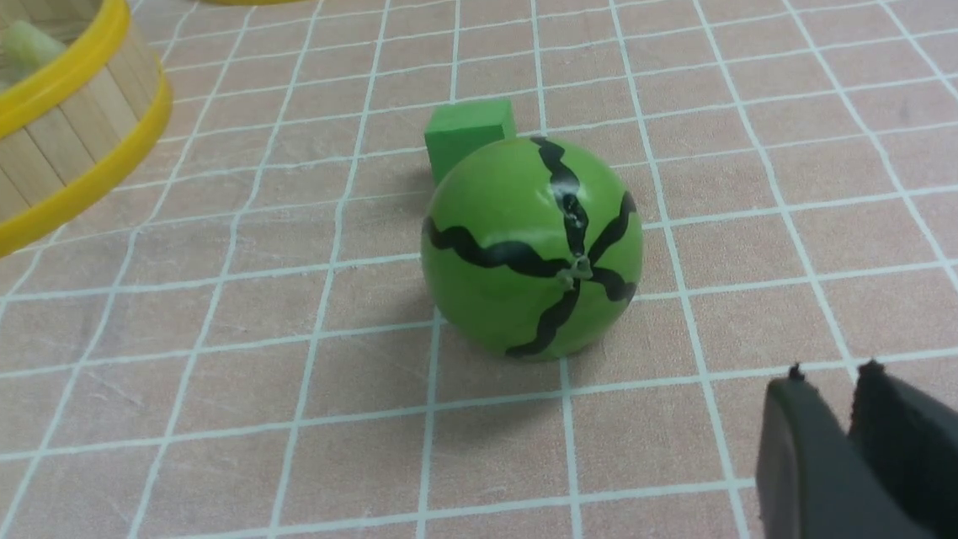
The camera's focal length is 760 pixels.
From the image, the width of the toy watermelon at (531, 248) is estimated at 7.3 centimeters.
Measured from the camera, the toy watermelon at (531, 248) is 23.2 centimeters away.
